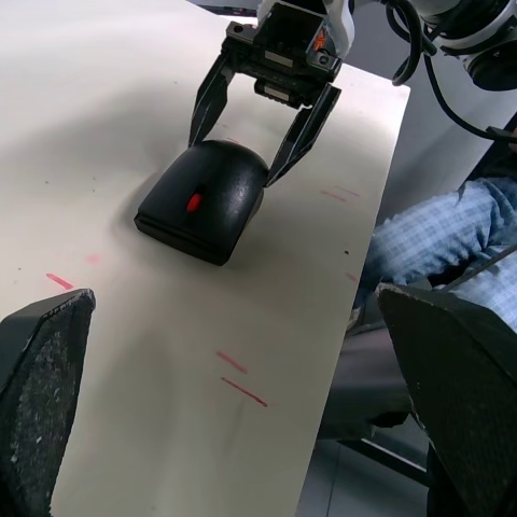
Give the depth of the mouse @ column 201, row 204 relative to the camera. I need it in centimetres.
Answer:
23.8cm
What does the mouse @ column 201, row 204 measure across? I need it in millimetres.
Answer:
58mm
